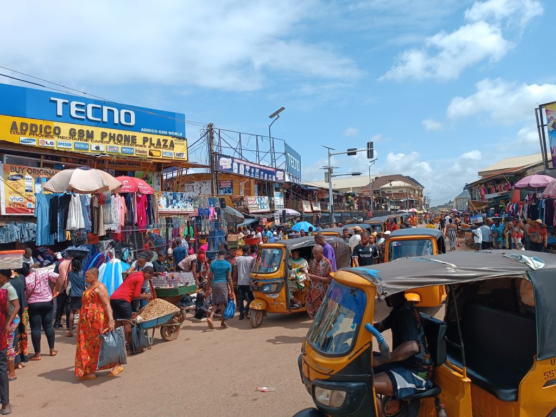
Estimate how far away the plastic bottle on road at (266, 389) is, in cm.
518.0
